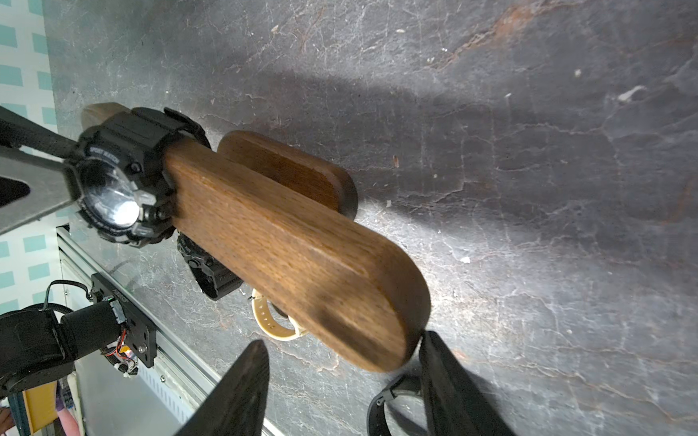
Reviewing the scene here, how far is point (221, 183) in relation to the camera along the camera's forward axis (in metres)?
0.117

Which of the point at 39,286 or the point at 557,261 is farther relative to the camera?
the point at 39,286

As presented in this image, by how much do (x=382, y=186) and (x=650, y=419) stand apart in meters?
0.161

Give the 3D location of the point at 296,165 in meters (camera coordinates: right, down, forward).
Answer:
(-0.036, -0.033, 0.179)

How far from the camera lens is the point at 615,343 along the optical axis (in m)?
0.132

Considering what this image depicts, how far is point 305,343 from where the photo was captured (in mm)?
232

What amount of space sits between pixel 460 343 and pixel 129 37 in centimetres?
43.0

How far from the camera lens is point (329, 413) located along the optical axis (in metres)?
0.231

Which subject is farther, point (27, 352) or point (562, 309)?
point (27, 352)

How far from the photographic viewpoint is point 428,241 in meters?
0.165

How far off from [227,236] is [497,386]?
168 millimetres

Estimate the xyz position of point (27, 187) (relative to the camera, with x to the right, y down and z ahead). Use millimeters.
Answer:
(-151, -13, 119)

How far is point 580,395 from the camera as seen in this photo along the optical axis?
14.2cm

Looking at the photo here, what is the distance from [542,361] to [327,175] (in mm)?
151

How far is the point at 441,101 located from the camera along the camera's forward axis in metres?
0.148

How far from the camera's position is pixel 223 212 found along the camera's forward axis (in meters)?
0.119

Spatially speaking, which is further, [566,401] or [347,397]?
[347,397]

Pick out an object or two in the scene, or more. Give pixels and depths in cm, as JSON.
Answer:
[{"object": "black watch", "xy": [113, 184], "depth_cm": 13.2}]
